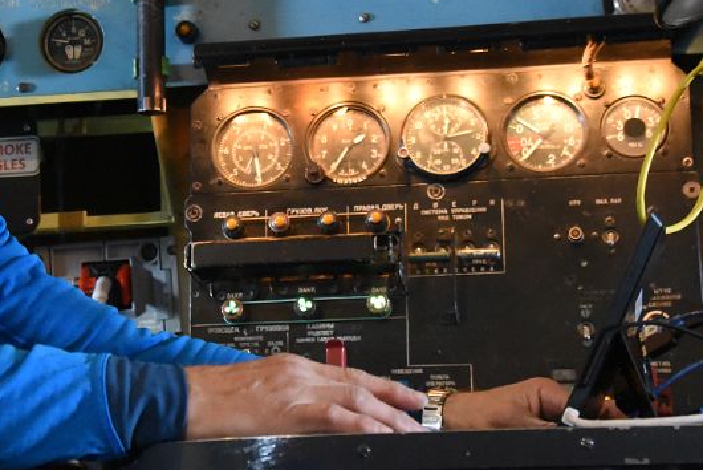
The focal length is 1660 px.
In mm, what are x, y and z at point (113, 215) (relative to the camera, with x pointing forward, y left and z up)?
(2817, 406, 32)

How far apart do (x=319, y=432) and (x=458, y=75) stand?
1.32m

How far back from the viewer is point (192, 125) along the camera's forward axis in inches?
107

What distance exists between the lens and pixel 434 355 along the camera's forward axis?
2.57m

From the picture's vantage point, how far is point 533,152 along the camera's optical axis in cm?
263

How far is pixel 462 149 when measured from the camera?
2.64 metres

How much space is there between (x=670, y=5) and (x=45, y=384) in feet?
3.08

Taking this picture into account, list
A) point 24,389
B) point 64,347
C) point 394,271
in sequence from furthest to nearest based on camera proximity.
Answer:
point 394,271, point 64,347, point 24,389

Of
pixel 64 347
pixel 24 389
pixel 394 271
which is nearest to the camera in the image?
pixel 24 389

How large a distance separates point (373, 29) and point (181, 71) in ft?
1.07

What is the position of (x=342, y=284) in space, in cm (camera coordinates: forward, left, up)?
(262, 1, -8)

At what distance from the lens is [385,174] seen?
2.65m

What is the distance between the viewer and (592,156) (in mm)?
2610

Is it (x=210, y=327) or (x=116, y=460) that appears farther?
(x=210, y=327)

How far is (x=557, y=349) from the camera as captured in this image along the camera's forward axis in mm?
2543

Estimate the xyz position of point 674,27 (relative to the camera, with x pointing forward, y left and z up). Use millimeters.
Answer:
(2396, -459, 297)

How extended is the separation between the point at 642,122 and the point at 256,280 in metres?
0.65

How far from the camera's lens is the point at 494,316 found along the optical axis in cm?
257

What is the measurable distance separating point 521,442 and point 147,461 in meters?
0.34

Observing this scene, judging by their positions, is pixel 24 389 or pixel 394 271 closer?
pixel 24 389

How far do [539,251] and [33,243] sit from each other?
908mm

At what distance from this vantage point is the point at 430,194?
2636 mm
